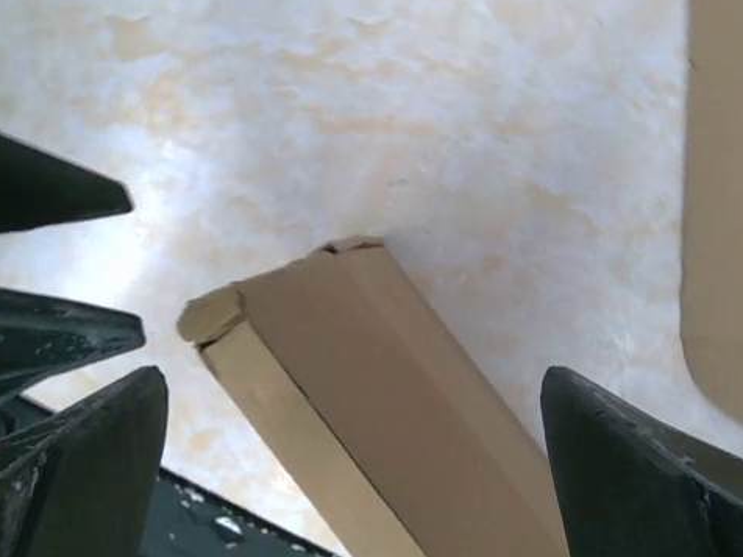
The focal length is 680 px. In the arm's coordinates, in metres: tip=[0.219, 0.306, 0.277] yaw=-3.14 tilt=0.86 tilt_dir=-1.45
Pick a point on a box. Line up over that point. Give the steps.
Box: at (331, 417)
Spot straight below the gripper: (417, 318)
Error right in the picture ≈ -0.018 m
Error up in the picture ≈ -0.023 m
Picture right, in the arm's axes = (cos(yaw), sin(yaw)) = (cos(-3.14), sin(-3.14)) = (-1.000, -0.002)
Picture up, in the arm's axes = (-sin(yaw), cos(yaw)) = (0.002, -1.000)
Move = error right × picture right + error up × picture up = -0.018 × (-1.000, -0.002) + (-0.023) × (0.002, -1.000) = (0.018, 0.023) m
Target = tip + move = (0.219, 0.306) + (0.018, 0.023) = (0.237, 0.329) m
Distance to move = √(0.018² + 0.023²) = 0.029 m
Lined up already (within 0.02 m)? 0.029 ≥ 0.02, so no
